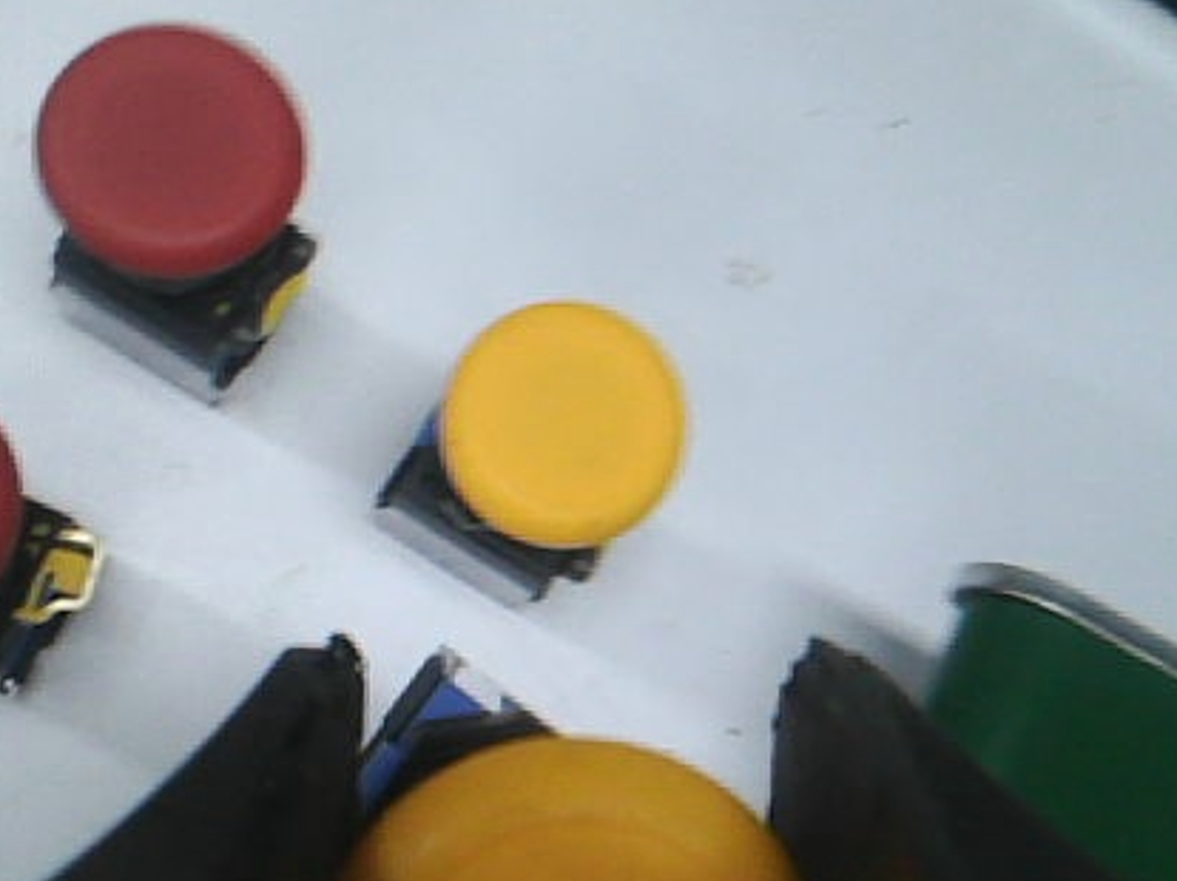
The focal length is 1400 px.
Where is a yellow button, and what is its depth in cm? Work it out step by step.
Pixel: (561, 422)
Edge pixels: (562, 302), (562, 547)
Span in pixels = 547 - 302 = 245 px
Actual span ≈ 3.7 cm
Depth = focal length · actual span / span in pixels = 1400 · 3.7 / 245 = 21.1 cm
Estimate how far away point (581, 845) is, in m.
0.099
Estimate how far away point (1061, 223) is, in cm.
32.9
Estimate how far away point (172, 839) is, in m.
0.081
